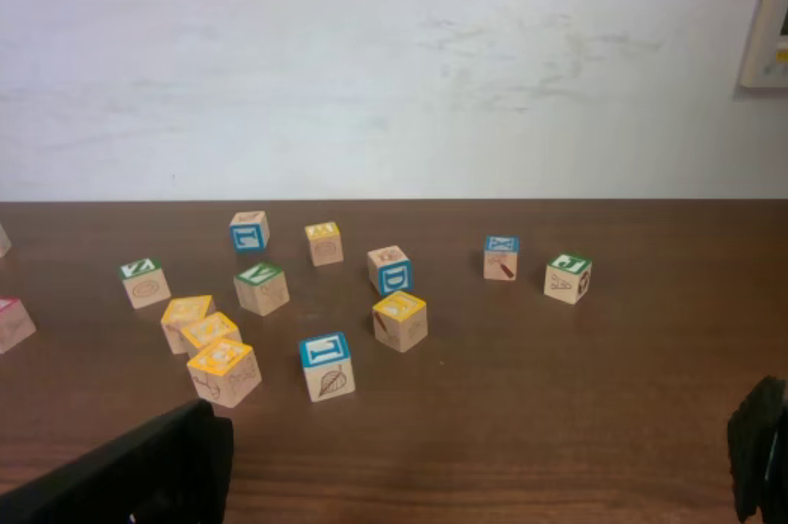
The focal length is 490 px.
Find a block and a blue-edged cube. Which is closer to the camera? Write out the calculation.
Block: pixel (327, 359), depth ≈ 32.2 cm
Blue-edged cube: pixel (390, 267), depth ≈ 42.9 cm
Comparison: 32.2 < 42.9
Closer to the camera: block
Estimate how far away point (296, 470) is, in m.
0.28
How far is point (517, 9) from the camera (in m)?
0.52
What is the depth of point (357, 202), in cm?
61.9
